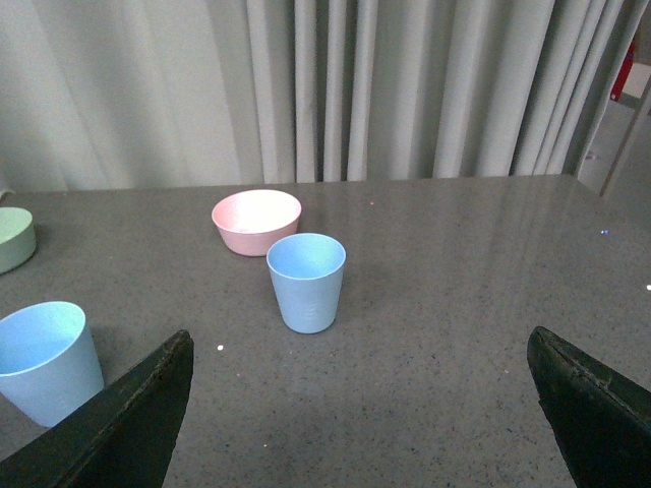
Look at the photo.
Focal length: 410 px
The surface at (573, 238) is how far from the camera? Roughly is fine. 568 mm
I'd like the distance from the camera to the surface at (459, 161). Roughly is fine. 730 mm
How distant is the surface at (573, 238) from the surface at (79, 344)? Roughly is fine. 607 mm
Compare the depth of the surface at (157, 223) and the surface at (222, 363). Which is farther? the surface at (157, 223)
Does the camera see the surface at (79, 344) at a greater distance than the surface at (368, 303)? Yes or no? no
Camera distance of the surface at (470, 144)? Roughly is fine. 724 mm
